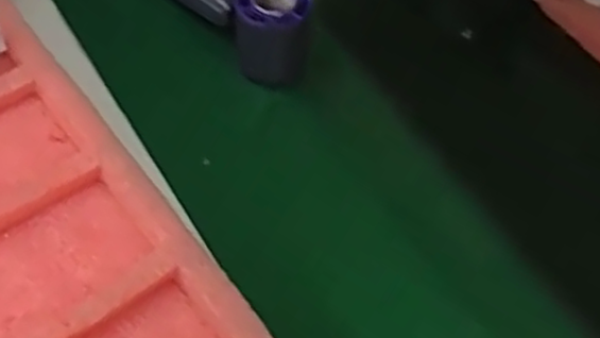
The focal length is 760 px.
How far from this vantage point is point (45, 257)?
0.43 m

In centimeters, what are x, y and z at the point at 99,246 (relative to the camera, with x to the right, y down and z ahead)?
(-12.1, 4.6, 44.1)

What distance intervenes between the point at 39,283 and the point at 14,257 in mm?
23

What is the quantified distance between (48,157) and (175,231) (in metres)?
0.11

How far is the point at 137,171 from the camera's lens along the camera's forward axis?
0.46m

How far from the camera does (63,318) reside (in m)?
0.40

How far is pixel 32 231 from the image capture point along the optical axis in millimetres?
440

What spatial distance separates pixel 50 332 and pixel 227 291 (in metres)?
0.10

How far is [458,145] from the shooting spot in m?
0.80

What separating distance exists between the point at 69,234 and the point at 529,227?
1.644 ft

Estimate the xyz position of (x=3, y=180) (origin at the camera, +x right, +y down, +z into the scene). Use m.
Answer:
(-0.191, 0.008, 0.463)

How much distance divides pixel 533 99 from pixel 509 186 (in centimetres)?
8.9

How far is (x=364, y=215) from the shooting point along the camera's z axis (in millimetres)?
737

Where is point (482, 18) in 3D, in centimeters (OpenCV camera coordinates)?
(16.6, -14.3, 75.2)

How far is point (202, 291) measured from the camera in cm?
42.9

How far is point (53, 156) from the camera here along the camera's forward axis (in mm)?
478

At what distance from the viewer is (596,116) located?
0.76m
